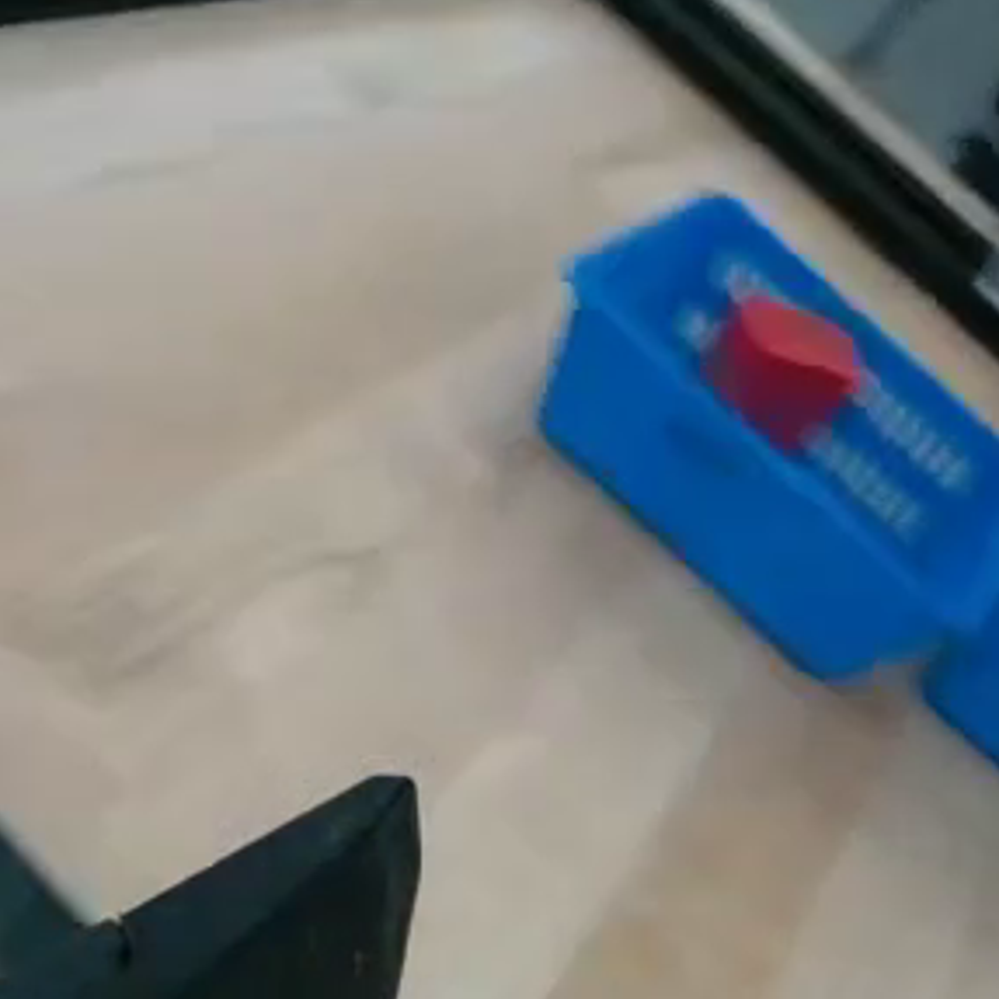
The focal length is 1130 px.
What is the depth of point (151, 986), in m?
0.066
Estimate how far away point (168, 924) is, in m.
0.074
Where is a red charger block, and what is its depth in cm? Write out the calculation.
Location: (784, 356)
Edges: (734, 314), (835, 415)
Apparent size = √((835 - 734)² + (415 - 314)²) = 143 px
True size ≈ 4.6 cm
Distance from the camera = focal length × true size / apparent size = 1130 × 4.6 / 143 = 36.3 cm
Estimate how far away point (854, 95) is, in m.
0.666
